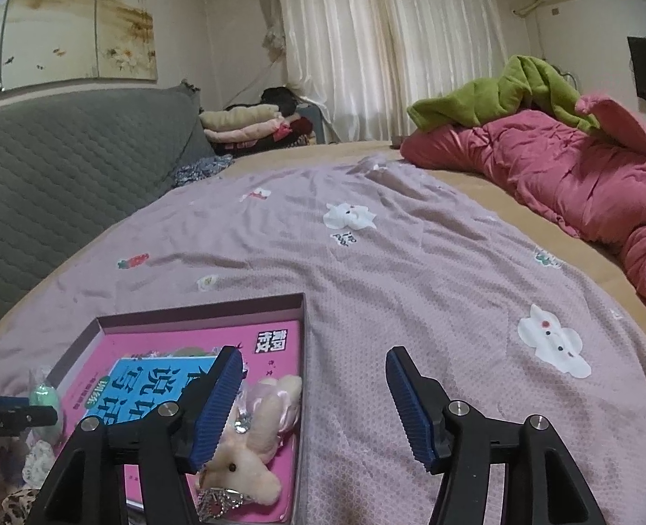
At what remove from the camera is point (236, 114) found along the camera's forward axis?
1.620m

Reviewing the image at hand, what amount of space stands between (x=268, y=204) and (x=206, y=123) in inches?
54.86

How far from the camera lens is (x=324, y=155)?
123.2cm

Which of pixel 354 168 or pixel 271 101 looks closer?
pixel 354 168

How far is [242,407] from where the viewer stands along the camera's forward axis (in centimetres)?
17.1

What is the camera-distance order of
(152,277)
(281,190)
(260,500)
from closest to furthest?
1. (260,500)
2. (152,277)
3. (281,190)

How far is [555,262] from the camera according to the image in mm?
314

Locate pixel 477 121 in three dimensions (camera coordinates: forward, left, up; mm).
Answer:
(719, -475, 439)

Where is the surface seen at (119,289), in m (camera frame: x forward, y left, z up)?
(0.401, 0.347, -0.041)

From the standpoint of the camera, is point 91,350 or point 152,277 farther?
point 152,277

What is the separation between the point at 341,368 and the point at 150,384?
0.617 ft

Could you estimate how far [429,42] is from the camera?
1.970m

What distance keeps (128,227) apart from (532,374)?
2.840ft

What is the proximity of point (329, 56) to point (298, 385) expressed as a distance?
9.067 feet

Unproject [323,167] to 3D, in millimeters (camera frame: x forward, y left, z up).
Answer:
(875, -4, 299)

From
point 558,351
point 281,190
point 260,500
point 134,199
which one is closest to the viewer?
point 260,500

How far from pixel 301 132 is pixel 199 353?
1989 mm

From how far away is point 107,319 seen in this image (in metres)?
0.304

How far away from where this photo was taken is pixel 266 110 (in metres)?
1.637

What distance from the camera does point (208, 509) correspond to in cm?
10.2

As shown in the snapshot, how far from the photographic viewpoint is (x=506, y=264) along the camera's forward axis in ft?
1.054

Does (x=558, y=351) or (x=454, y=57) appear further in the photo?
(x=454, y=57)

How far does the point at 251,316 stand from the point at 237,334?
0.025 meters
